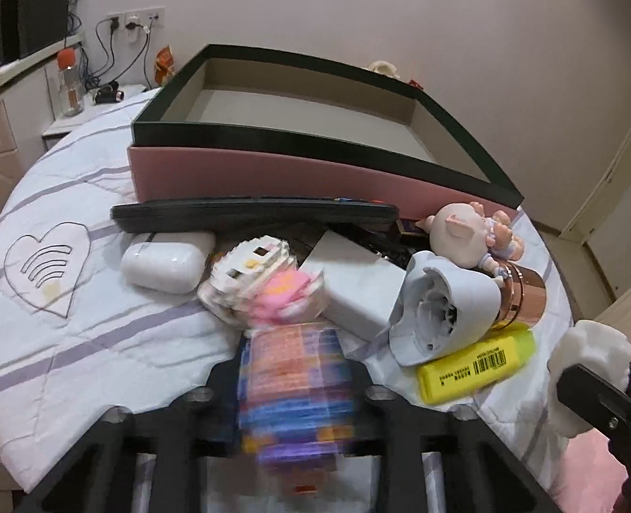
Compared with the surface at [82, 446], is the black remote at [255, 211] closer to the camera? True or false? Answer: false
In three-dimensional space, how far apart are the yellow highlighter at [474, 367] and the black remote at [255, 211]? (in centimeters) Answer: 14.2 centimeters
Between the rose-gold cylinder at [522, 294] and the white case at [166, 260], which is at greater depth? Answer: the rose-gold cylinder
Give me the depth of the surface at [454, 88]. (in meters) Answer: 1.118 meters
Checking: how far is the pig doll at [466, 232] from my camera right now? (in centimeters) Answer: 14.8 centimeters
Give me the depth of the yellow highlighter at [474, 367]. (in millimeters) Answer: 133 millimeters
